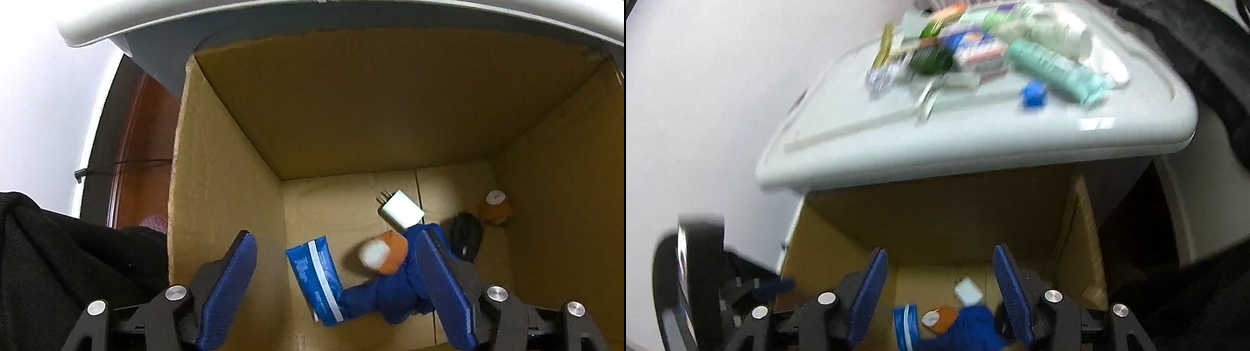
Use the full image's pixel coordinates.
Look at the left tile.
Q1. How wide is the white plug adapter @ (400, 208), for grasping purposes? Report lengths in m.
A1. It measures about 0.053 m.

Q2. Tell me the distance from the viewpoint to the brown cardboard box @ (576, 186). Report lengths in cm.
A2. 24.7 cm, roughly.

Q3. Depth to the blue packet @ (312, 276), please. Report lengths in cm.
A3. 38.9 cm.

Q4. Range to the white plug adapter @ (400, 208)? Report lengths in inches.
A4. About 16.3 in.

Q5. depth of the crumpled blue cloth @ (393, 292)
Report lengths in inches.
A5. Its depth is about 13.8 in.

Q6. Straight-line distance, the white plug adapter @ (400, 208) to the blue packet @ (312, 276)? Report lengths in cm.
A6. Close to 15.9 cm.

